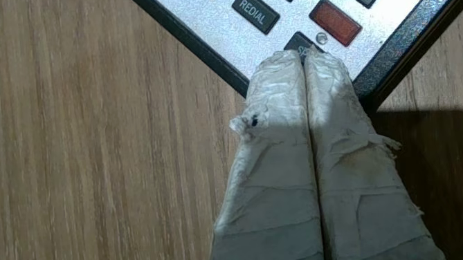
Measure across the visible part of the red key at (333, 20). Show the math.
True size ≈ 1.4 cm
Opposite edges: (315, 6), (354, 37)
Apparent size = √((354 - 315)² + (37 - 6)²) = 50 px
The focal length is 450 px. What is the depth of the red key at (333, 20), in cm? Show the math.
Distance from the camera = focal length × true size / apparent size = 450 × 1.4 / 50 = 12.6 cm
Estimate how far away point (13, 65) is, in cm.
19.6
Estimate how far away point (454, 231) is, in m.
0.15
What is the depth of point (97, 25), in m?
0.18
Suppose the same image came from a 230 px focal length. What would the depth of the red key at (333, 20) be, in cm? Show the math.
Distance from the camera = focal length × true size / apparent size = 230 × 1.4 / 50 = 6.4 cm
